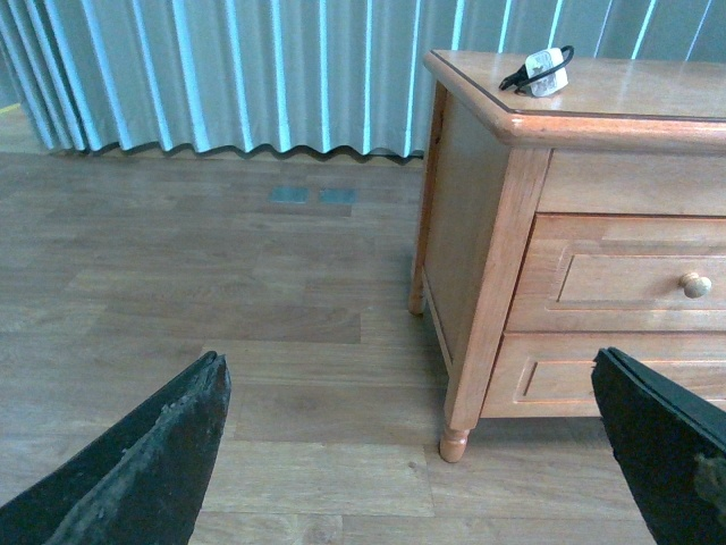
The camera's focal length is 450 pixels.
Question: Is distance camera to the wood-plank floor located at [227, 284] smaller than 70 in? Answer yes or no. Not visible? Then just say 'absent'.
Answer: yes

